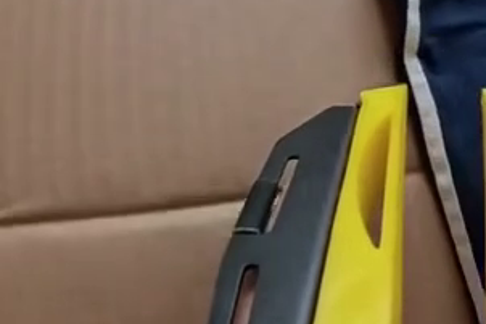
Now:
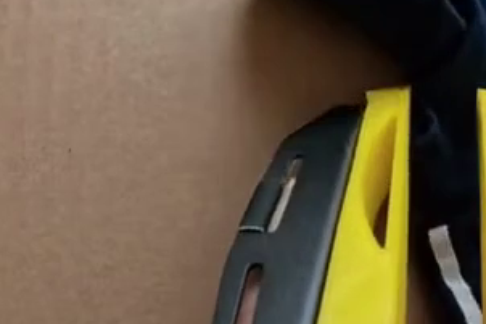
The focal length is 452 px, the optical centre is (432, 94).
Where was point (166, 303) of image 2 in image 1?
out of view
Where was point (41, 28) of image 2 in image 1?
out of view
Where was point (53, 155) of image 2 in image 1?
out of view
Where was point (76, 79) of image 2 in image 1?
out of view
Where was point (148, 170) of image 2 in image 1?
out of view
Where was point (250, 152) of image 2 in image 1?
out of view
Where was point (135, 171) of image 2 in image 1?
out of view
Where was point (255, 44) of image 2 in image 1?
out of view
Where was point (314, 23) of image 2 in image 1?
out of view
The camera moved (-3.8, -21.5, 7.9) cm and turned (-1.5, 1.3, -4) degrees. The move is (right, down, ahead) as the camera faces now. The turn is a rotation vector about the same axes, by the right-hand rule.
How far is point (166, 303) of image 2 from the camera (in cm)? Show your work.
Same point in image 1: out of view, so can't triangulate
Depth by eye ≈ 16.9 cm
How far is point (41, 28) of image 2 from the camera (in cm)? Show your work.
Same point in image 1: out of view, so can't triangulate
Depth by eye ≈ 16.3 cm
